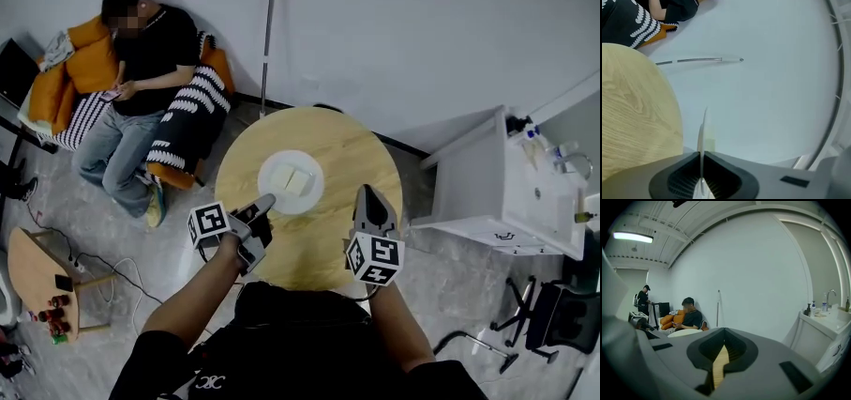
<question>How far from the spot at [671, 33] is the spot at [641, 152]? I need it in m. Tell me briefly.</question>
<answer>About 0.877 m, straight-line.</answer>
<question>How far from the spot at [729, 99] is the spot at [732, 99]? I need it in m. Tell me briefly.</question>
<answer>About 0.026 m, straight-line.</answer>
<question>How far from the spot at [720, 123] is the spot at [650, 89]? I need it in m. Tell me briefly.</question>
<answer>About 0.684 m, straight-line.</answer>
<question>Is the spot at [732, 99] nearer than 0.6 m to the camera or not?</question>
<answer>Nope.</answer>
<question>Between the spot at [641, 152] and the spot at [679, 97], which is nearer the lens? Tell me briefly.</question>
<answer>The spot at [641, 152].</answer>
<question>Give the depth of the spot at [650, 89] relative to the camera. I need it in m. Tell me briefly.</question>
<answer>Looks like 0.208 m.</answer>
